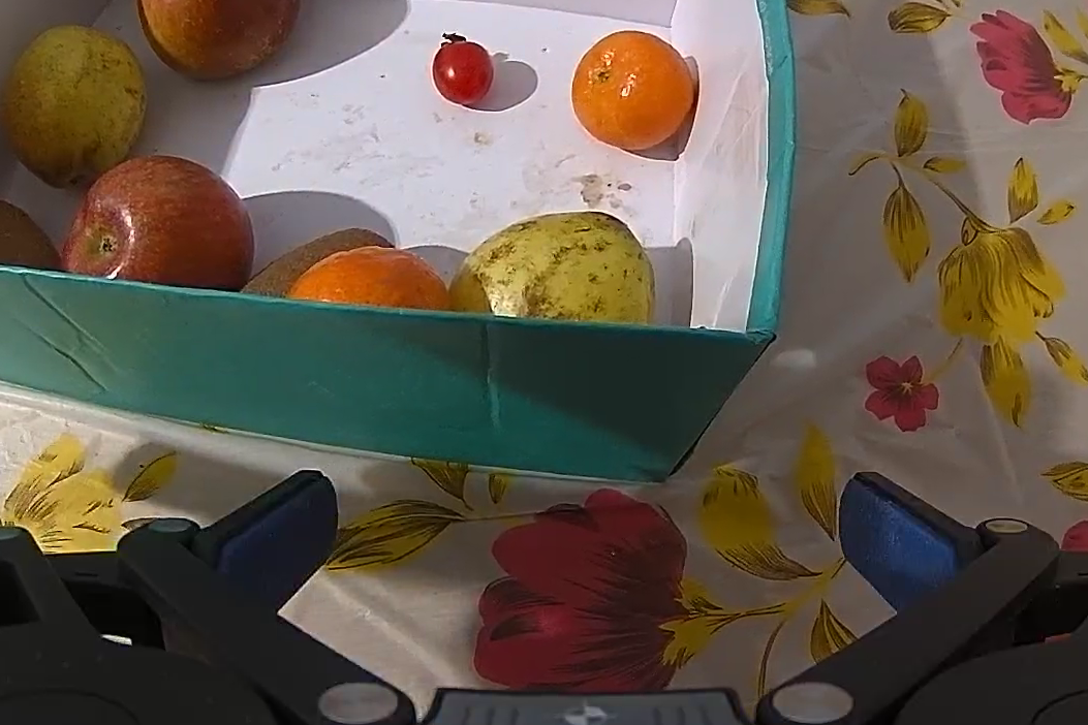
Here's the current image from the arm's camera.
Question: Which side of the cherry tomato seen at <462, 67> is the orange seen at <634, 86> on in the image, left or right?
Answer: right

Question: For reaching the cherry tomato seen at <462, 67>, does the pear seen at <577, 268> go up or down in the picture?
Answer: up

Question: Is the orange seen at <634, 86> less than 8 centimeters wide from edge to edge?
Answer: yes

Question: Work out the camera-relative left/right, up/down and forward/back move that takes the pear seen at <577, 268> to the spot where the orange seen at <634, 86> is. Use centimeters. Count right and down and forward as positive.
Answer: 2.0, -6.6, 5.9

